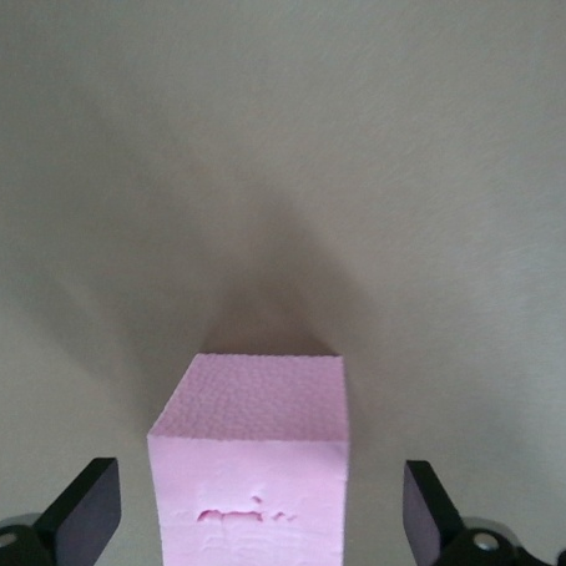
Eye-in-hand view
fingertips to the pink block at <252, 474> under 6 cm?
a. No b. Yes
b. Yes

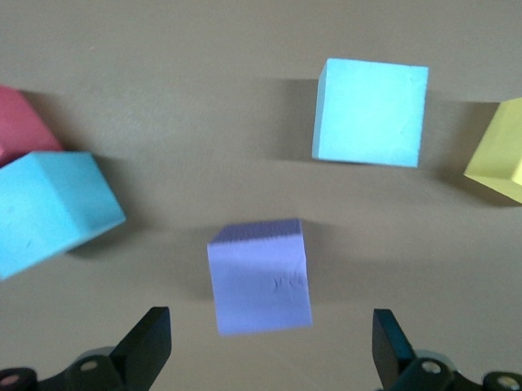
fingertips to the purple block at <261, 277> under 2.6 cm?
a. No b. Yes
a. No

